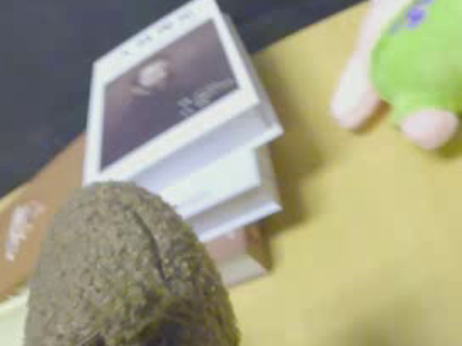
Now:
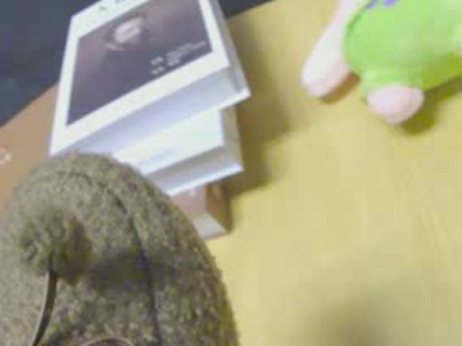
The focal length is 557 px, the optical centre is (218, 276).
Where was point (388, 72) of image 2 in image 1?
[418, 96]
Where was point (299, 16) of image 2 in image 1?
[323, 47]
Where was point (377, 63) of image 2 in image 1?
[407, 88]
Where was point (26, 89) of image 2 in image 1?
[54, 139]
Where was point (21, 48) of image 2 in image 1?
[47, 98]
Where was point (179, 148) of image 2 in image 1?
[213, 190]
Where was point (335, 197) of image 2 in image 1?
[375, 228]
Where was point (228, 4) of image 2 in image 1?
[251, 40]
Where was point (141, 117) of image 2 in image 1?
[173, 160]
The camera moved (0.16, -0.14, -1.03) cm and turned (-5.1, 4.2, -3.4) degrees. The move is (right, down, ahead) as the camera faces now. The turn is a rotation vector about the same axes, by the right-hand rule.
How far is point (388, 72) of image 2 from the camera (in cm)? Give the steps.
Same point in image 1: (418, 96)
Lens distortion: too large to triangulate
Depth by eye ≈ 38.4 cm
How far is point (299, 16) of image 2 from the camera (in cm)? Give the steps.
Same point in image 1: (323, 47)
Lens distortion: too large to triangulate
Depth by eye ≈ 56.2 cm
